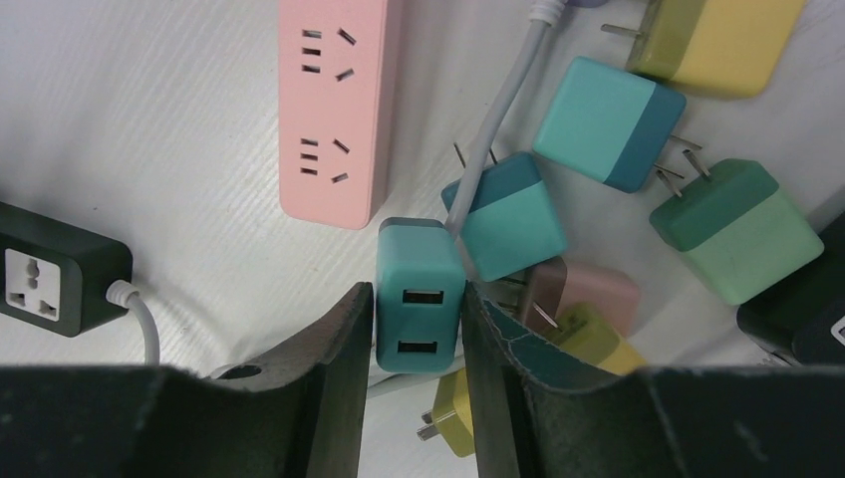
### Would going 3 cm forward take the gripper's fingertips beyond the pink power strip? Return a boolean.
false

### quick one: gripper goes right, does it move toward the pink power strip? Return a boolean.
false

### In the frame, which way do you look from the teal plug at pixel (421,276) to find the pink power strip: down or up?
up

